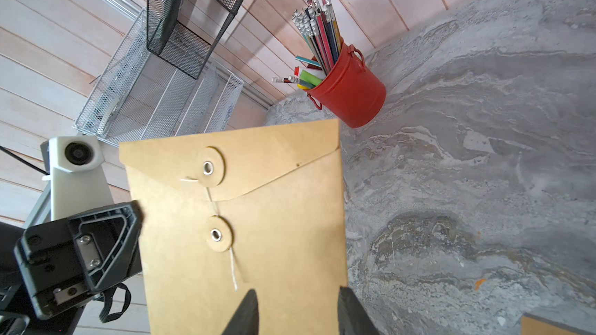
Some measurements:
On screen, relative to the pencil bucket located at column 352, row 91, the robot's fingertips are lower.
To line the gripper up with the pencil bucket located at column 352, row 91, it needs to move 3.1 in to the right.
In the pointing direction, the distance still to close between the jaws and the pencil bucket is 12.7 in.
